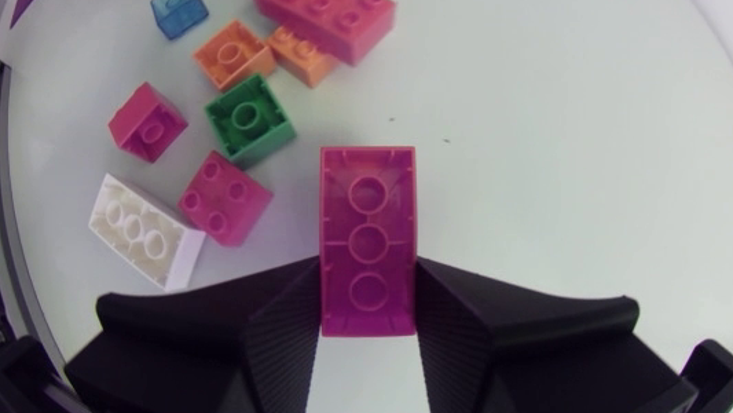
the spot at x=388, y=274 depth from viewpoint = 101 millimetres
lens-to-big pink brick at x=367, y=218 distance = 103 millimetres
range to the spot at x=429, y=153 = 148 millimetres
the spot at x=541, y=61 depth value = 158 millimetres
3D dist the spot at x=398, y=22 to the spot at x=575, y=186 = 139 millimetres
point-to-point distance the big pink brick at x=367, y=218–the spot at x=429, y=153 = 62 millimetres
